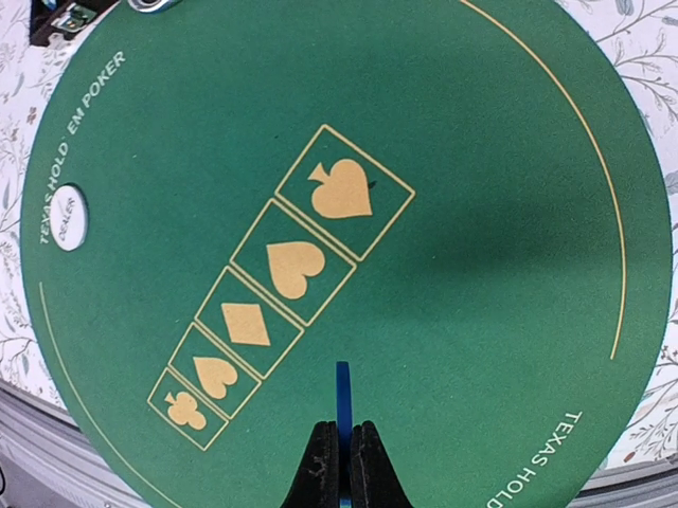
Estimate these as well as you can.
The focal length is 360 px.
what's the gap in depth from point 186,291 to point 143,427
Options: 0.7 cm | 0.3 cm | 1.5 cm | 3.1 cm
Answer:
3.1 cm
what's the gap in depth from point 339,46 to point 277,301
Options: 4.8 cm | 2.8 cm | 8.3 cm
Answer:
2.8 cm
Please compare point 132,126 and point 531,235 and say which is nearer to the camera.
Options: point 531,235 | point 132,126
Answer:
point 531,235
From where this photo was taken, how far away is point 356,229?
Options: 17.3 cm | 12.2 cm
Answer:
17.3 cm
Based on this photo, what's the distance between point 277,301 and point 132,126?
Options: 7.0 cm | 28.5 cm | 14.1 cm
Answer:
14.1 cm
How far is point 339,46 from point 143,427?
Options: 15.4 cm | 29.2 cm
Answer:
29.2 cm
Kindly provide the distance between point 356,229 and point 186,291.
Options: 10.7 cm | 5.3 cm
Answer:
10.7 cm
